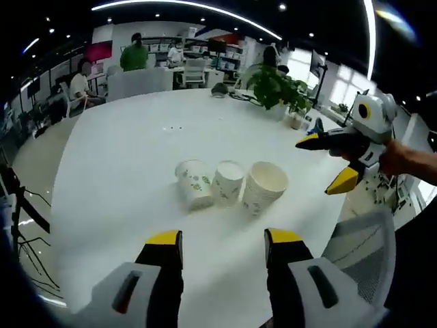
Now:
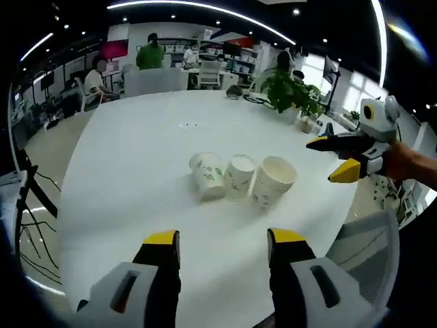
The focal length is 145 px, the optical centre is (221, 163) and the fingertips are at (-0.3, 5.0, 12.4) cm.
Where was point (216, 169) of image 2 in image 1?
[203, 177]
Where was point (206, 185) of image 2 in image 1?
[193, 195]
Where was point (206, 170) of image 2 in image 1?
[193, 180]
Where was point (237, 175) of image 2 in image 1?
[225, 184]
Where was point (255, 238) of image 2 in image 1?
[247, 243]
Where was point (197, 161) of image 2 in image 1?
[183, 170]
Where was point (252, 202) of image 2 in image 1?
[243, 209]
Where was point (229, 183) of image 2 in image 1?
[217, 192]
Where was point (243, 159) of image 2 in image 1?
[230, 165]
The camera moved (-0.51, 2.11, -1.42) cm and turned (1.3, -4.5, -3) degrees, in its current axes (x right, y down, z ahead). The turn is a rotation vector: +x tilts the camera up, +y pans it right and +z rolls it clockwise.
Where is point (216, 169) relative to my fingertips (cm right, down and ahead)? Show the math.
In image 1: (203, 177)
Lens distortion: small
With the camera's turn undone = (203, 177) rotated by (-1.3, 4.5, 3) degrees = (214, 180)
Disparity in y = 180 - 169 = 11 px
Pixels from centre = 180 - 163 = 17 px
Depth = (focal length * move down - pixels from centre * move ahead) / disparity = (145 * 2.11 - 17 * (-1.42)) / 11 = (305.95 - (-24.14)) / 11 = 330.09 / 11 = 30.0 cm
Right of the camera = (x - centre x) * depth / focal length = (216 - 221) * 30.0 / 145 = -1.0 cm
Down from the camera = (y - centre y) * depth / focal length = (169 - 163) * 30.0 / 145 = 1.2 cm
From the fingertips = (right, down, depth) - fingertips = (-1.0, 1.2, 30.0) - (-0.3, 5.0, 12.4) = (-0.7, -3.8, 17.6) cm
Between the fingers? no
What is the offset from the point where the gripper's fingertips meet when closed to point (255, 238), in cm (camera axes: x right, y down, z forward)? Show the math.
In image 1: (247, 243)
Lens distortion: too large to triangulate
Estimated depth ~ 25.3 cm
Right of the camera ~ 6.7 cm
Down from the camera ~ 14.7 cm
From the fingertips = (right, down, depth) - fingertips = (6.7, 14.7, 25.3) - (-0.3, 5.0, 12.4) = (7.0, 9.7, 12.9) cm
Between the fingers? no
